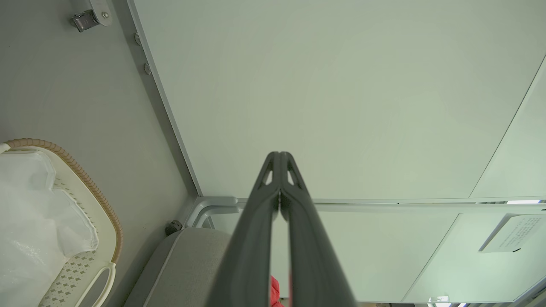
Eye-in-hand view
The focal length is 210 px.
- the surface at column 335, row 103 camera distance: 653 mm
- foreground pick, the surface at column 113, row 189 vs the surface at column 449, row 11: the surface at column 449, row 11
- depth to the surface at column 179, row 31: 577 mm
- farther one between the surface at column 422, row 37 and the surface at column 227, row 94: the surface at column 227, row 94
